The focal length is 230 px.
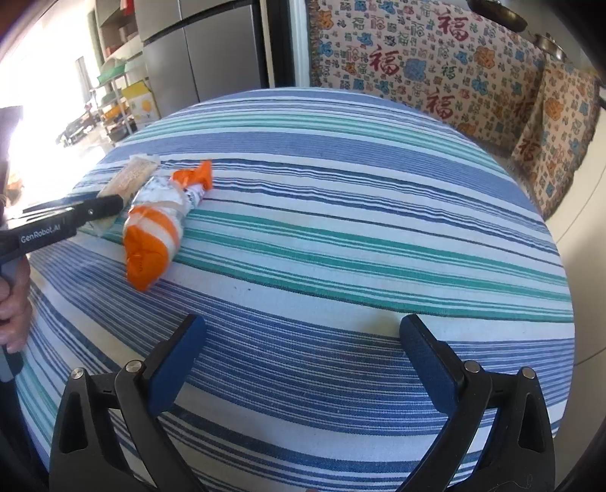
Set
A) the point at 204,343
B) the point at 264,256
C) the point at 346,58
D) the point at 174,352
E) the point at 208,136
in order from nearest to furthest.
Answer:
the point at 174,352, the point at 204,343, the point at 264,256, the point at 208,136, the point at 346,58

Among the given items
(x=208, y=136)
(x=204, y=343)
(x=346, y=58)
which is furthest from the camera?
(x=346, y=58)

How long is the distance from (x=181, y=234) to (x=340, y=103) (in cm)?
29.4

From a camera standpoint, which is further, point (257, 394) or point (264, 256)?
point (264, 256)

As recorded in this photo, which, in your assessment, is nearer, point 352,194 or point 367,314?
point 367,314

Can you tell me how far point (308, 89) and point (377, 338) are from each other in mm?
409

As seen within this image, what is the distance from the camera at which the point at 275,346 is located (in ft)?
0.34

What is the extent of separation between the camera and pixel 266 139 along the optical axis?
0.23 meters

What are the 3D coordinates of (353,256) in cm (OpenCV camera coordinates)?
(3.1, 0.4, 13.4)

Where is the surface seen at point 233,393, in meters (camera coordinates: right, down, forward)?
(-0.032, 0.067, 0.090)

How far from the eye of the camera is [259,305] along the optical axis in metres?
0.12

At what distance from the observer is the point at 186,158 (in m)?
0.22

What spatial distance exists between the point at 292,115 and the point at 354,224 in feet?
0.66

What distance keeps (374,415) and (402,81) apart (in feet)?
3.15

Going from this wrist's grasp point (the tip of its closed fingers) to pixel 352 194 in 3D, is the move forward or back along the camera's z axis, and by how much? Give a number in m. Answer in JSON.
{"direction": "forward", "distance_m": 0.037}

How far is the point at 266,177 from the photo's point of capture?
0.18 metres

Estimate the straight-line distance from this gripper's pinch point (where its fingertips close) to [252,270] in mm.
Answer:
38

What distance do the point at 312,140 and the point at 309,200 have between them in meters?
0.09

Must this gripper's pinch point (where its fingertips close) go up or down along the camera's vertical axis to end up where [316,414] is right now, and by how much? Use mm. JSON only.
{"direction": "down", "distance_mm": 37}

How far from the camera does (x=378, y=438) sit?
0.07 meters

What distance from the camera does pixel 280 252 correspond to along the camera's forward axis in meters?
0.14

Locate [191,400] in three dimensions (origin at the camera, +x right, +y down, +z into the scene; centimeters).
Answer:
(-5.4, 7.4, 8.6)

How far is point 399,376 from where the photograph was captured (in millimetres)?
92

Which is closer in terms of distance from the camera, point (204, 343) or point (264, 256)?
point (204, 343)

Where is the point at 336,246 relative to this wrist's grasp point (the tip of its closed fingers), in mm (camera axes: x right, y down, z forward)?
(20, -38, 9)

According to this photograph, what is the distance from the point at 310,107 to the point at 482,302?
308 mm

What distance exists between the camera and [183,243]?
14.5 cm
